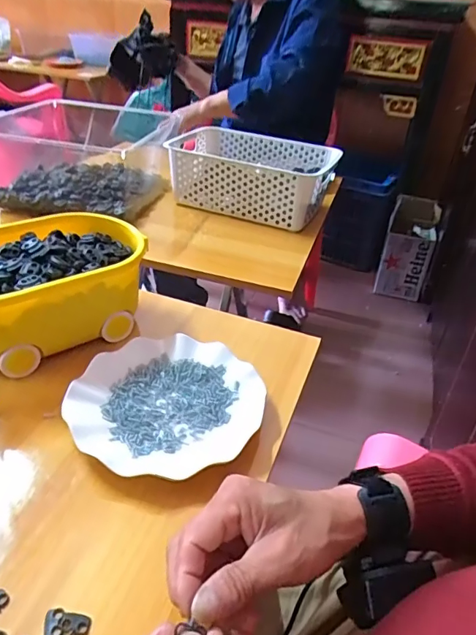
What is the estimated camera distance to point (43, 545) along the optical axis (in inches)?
14.08

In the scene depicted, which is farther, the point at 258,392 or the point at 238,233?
the point at 238,233

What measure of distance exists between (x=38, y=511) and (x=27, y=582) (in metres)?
0.059

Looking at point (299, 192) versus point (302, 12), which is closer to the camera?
point (299, 192)

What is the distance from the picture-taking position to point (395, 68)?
156.6 centimetres

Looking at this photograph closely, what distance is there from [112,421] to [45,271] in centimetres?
17.1

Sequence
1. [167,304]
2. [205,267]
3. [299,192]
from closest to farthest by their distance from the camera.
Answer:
[167,304]
[205,267]
[299,192]

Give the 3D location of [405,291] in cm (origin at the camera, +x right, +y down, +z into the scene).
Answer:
(59.1, -9.3, 166.5)

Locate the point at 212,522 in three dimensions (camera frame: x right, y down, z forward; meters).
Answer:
(-0.016, 0.129, 0.298)

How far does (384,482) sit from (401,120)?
168.2cm

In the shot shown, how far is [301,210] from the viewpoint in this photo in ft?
2.794

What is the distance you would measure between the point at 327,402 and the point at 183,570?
1.068 metres

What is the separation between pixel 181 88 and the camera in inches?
61.18

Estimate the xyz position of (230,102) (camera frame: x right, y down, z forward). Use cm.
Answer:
(-1.8, -52.1, 113.4)

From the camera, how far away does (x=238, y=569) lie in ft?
0.941

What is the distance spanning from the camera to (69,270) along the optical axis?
1.634ft

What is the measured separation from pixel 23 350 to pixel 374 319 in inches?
51.19

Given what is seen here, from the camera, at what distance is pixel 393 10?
1.621m

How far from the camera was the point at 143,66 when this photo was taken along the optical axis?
4.841 ft

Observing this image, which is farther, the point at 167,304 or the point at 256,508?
the point at 167,304

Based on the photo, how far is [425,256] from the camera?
157.1 centimetres

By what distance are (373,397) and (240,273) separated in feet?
2.502

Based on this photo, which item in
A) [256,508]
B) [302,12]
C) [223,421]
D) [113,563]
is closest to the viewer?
[256,508]
